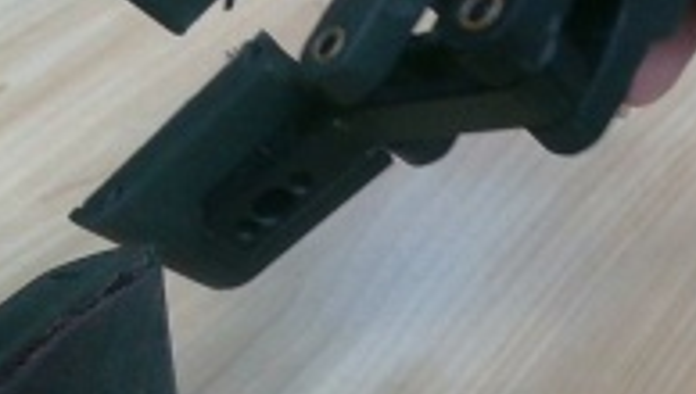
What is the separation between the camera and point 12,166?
308 millimetres

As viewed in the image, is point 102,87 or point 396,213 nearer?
point 396,213

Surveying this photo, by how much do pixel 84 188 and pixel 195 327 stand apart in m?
0.074

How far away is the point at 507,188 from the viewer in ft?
0.940

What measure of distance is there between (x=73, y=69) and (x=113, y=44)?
19mm

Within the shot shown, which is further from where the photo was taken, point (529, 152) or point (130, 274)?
point (529, 152)

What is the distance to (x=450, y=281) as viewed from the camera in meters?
0.265

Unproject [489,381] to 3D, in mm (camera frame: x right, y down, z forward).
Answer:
(45, 59, 242)

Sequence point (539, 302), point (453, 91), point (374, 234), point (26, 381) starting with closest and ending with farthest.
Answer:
1. point (26, 381)
2. point (453, 91)
3. point (539, 302)
4. point (374, 234)

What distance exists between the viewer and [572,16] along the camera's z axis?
0.092 metres

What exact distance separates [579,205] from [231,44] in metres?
0.159

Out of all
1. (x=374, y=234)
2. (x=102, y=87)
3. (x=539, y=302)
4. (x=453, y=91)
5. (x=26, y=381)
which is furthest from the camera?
(x=102, y=87)

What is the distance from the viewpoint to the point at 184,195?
0.354ft

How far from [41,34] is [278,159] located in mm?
277

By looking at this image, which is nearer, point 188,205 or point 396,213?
point 188,205

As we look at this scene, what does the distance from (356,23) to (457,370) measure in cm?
17.2

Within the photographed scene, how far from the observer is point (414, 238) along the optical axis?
0.908 feet

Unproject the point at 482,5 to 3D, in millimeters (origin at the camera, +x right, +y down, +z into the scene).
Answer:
(16, -22, 89)

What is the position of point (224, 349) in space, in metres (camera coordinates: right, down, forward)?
(-0.039, 0.049, 0.256)

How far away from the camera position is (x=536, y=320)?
254mm

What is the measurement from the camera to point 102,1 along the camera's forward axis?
0.360m

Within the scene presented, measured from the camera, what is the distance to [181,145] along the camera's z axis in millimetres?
104

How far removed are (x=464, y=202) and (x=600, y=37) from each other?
7.69 inches
